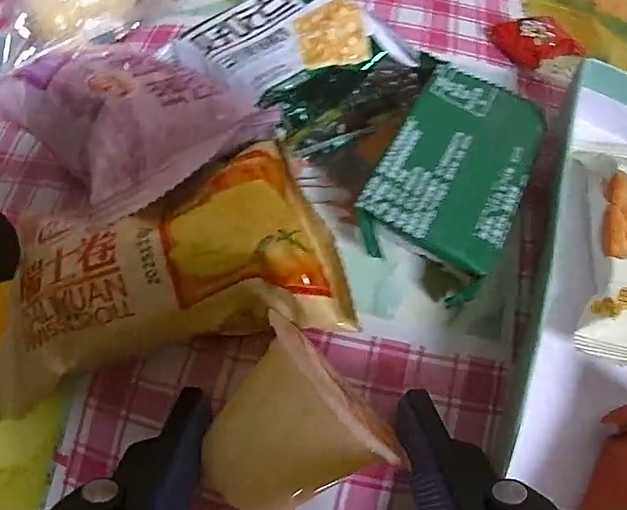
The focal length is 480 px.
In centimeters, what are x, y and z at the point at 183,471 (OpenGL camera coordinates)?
(-2.7, -4.5, -9.1)

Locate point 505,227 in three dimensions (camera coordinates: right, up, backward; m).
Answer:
(0.053, 0.008, -0.126)

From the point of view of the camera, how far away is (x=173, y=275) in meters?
0.107

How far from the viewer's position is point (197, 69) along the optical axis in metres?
0.154

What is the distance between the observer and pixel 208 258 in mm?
109

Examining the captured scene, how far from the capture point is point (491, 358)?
0.135 m

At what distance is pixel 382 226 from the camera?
5.14 inches

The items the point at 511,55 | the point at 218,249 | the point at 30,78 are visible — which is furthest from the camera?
the point at 511,55

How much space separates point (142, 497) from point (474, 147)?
0.416ft

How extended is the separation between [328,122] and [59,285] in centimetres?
11.2

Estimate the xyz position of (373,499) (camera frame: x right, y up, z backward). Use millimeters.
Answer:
(17, -67, -120)

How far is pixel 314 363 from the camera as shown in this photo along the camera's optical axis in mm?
102

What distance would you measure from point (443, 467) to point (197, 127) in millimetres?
105

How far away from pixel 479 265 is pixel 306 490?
7.1 centimetres

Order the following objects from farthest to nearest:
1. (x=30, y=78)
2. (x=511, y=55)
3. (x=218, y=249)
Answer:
(x=511, y=55) > (x=30, y=78) > (x=218, y=249)

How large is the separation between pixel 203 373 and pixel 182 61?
0.107 m

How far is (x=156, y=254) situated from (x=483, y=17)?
188 mm

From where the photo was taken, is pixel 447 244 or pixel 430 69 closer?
pixel 447 244

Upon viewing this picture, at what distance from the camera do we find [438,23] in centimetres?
19.7

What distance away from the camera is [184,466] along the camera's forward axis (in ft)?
0.299

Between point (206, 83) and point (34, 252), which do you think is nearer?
point (34, 252)

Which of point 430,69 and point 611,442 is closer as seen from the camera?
point 611,442

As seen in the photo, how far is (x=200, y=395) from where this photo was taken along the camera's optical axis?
112 millimetres
